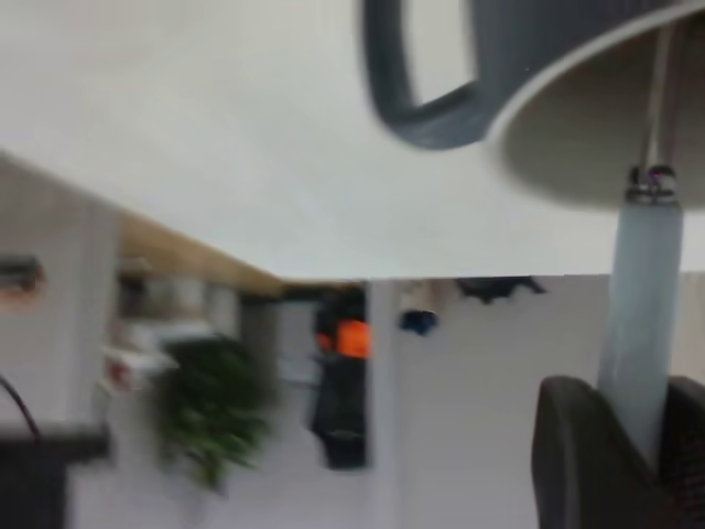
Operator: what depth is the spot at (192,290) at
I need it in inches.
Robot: ~192.3 in
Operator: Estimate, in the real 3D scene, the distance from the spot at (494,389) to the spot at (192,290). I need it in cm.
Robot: ~363.1 cm
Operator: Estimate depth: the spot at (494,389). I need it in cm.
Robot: ~159.2 cm
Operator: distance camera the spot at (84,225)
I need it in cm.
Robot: ~213.0 cm
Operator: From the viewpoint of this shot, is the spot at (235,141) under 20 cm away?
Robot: no
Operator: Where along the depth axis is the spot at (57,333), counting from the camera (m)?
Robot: ~1.945 m
